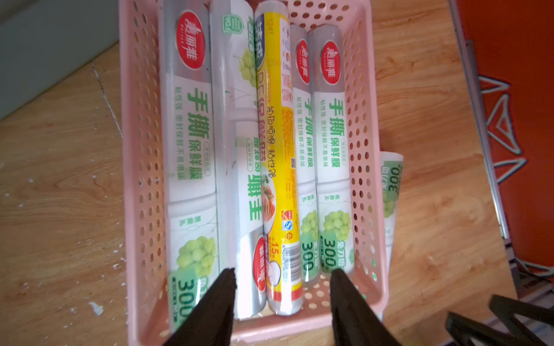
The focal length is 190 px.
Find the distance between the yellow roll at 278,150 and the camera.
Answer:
Roughly 0.199m
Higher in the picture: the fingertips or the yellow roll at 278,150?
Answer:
The yellow roll at 278,150
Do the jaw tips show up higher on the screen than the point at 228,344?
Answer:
Yes
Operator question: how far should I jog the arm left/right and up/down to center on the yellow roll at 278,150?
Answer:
Left 0.001m and up 0.013m
